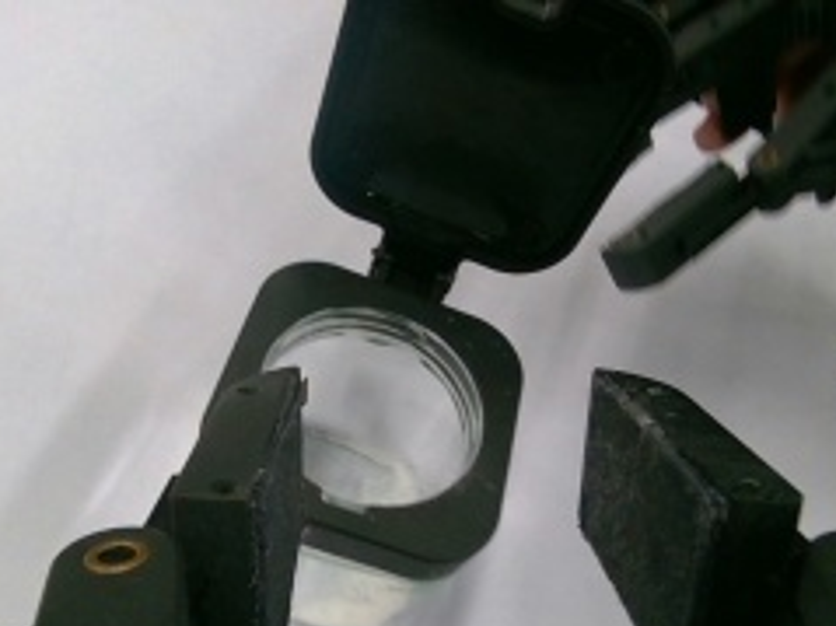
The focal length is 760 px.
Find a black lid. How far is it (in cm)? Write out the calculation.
Position in the image: (487, 110)
Opposite edges: (329, 77), (634, 153)
Size in the image = √((634 - 329)² + (153 - 77)²) = 314 px
Actual size ≈ 7.3 cm
Depth = focal length · actual size / size in the image = 760 · 7.3 / 314 = 17.7 cm
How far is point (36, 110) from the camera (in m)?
0.313
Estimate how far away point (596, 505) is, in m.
0.104
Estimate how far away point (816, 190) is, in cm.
20.2
